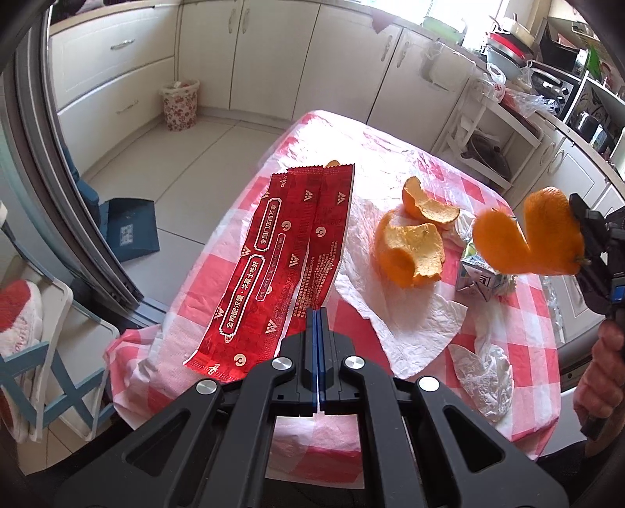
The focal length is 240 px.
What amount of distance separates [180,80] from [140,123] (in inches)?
13.63

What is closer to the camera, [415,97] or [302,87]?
[415,97]

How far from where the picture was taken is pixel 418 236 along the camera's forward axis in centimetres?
22.7

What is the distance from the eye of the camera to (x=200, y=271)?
0.168 meters

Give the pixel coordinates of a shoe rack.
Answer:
(35, 351)

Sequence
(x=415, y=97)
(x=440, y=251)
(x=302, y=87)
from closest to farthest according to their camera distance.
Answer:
(x=440, y=251), (x=415, y=97), (x=302, y=87)

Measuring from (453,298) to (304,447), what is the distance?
0.197m

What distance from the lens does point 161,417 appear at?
0.153 ft

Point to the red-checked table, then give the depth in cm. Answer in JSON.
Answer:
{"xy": [508, 321], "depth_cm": 21.5}

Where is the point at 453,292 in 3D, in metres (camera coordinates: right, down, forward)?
(0.151, 0.041, 0.221)

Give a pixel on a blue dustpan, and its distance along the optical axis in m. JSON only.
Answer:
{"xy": [129, 230], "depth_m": 0.621}

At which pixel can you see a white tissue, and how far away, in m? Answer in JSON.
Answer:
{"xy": [410, 312], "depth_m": 0.187}

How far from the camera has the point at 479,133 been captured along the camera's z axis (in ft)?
2.727

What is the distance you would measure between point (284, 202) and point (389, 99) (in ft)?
3.550

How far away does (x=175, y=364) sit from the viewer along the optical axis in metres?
0.123

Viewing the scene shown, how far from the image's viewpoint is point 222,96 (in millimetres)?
1036

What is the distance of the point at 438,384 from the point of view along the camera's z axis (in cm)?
6.1

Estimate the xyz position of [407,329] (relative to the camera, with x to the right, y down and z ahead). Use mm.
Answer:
(79, 62, 180)

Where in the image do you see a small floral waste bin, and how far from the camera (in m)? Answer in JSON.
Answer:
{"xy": [179, 103], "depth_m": 0.902}

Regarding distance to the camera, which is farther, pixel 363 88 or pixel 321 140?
pixel 363 88

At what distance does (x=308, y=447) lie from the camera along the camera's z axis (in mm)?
112

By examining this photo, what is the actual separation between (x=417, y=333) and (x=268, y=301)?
0.128 metres

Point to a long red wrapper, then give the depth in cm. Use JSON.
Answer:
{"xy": [288, 257], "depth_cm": 14.3}
